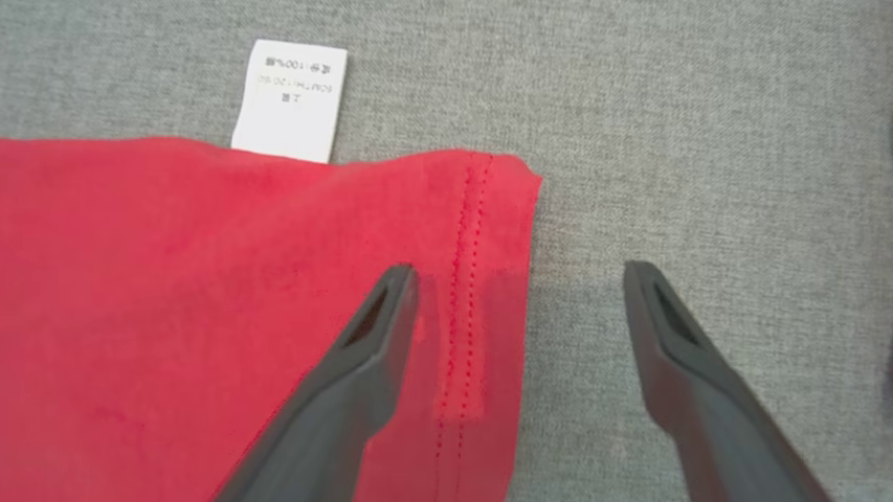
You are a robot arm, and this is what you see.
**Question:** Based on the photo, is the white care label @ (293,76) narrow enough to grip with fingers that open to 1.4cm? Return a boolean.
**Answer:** False

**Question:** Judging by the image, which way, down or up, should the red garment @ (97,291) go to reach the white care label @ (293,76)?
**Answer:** Up

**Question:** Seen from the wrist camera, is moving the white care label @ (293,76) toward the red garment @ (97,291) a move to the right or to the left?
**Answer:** Left

